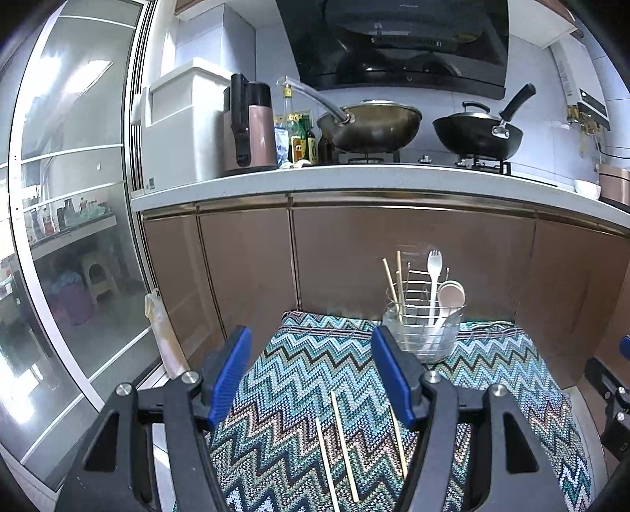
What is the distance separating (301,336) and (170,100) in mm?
720

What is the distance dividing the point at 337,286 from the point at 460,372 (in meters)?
0.322

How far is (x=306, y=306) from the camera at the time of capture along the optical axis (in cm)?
58.1

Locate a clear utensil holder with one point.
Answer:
(423,329)

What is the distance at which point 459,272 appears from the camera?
0.451 meters

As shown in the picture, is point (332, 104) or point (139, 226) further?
point (139, 226)

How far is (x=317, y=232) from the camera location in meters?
0.500

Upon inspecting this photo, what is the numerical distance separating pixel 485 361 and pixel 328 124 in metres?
0.687

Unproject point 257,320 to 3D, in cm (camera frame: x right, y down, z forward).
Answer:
(-14.8, 15.2, 63.9)

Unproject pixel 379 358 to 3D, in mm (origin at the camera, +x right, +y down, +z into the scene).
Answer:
(31, 43, 103)

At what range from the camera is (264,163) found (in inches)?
21.72

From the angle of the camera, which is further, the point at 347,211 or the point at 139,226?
the point at 139,226

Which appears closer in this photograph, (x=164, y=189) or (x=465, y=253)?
(x=465, y=253)

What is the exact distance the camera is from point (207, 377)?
76mm

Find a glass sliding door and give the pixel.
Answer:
[71, 236]

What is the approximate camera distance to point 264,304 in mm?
611

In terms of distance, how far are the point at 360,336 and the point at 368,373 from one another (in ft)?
0.355

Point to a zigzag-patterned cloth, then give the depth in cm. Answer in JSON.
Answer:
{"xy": [299, 378], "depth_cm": 38.4}

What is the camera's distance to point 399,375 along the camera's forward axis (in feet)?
0.259

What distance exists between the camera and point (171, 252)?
0.638 m
